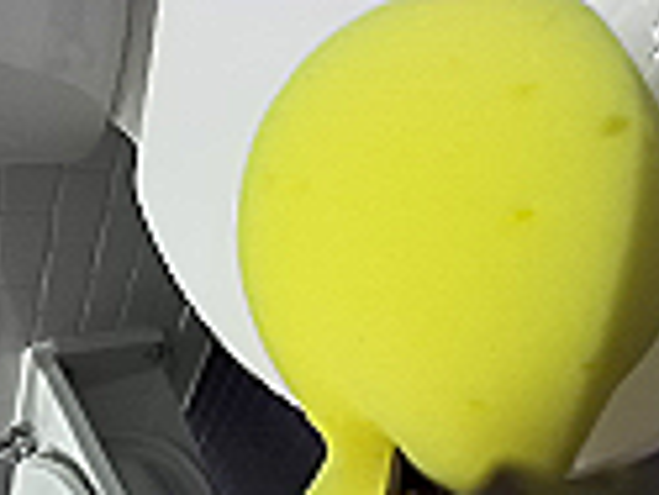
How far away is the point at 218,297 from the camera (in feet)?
1.26

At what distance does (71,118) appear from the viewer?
541mm

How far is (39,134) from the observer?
1.764 feet

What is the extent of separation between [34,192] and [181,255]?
0.50 metres

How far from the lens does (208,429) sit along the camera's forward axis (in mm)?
1351

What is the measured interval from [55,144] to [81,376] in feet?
2.18

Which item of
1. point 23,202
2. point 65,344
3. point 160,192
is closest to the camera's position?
point 160,192

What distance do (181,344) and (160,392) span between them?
138 mm

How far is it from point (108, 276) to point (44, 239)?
160 millimetres

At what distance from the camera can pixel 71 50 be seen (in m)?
0.50

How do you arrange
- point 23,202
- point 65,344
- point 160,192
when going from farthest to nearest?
1. point 65,344
2. point 23,202
3. point 160,192

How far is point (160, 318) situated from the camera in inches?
44.74

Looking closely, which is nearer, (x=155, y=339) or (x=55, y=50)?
(x=55, y=50)

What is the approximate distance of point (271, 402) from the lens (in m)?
1.13

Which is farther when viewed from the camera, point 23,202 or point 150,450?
point 150,450

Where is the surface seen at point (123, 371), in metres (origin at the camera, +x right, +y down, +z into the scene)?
(-0.480, 0.291, 1.111)

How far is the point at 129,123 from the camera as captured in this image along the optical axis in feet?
1.81

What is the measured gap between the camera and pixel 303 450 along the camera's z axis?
1.06m

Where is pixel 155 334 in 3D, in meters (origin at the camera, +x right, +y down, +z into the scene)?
(-0.416, 0.209, 1.134)

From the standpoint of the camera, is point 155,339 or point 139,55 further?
point 155,339

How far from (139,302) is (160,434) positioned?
0.980 ft

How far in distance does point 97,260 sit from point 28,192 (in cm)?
19.8

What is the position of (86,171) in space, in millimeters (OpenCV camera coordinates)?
(-407, -129, 804)
